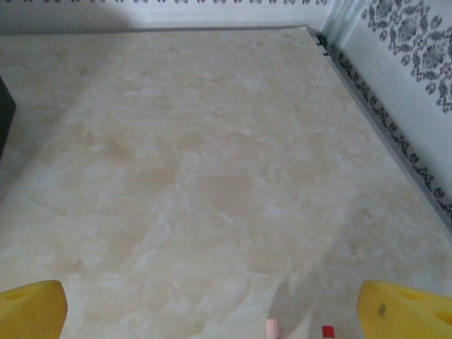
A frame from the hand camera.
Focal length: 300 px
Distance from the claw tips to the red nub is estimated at 0.18 m.
